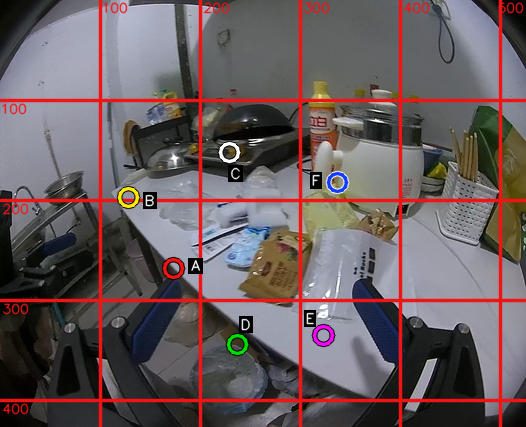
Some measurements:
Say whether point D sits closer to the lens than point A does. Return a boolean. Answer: False
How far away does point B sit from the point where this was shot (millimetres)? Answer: 569
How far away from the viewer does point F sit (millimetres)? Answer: 363
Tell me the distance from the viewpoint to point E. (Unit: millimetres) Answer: 175
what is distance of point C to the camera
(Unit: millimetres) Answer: 485
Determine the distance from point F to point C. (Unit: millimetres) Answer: 276
